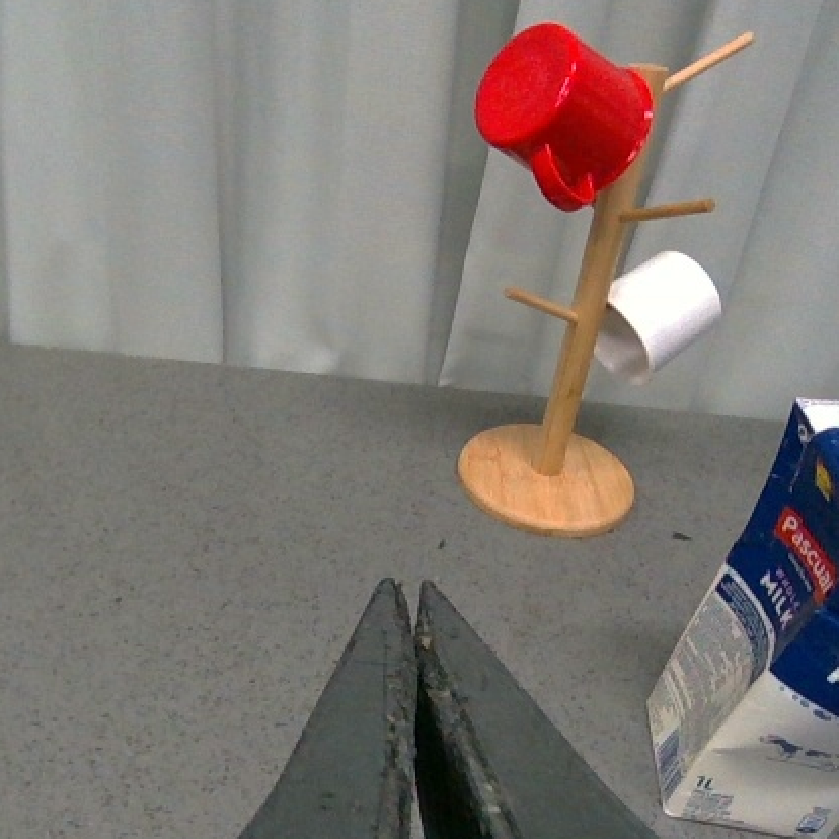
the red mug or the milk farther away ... The red mug
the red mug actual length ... 4 inches
